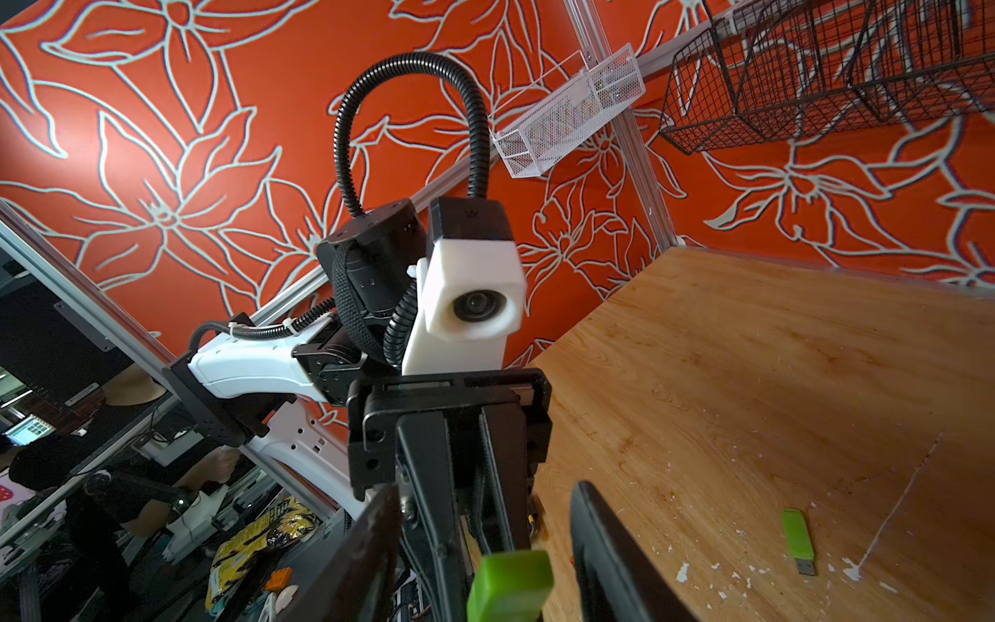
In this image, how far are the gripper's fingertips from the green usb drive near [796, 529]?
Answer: around 42.5 cm
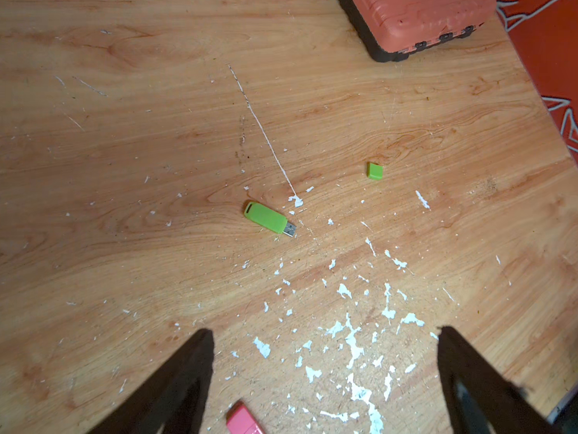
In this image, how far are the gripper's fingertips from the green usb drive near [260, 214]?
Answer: around 19.1 cm
